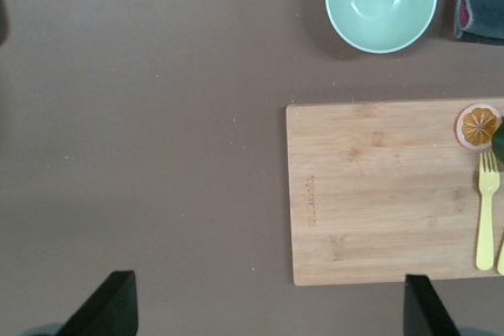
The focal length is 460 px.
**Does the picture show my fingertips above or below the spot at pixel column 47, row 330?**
Above.

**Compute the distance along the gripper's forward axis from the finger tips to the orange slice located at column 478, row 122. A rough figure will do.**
39 cm.

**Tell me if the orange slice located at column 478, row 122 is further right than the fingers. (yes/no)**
Yes.

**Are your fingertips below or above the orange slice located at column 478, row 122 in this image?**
Below.

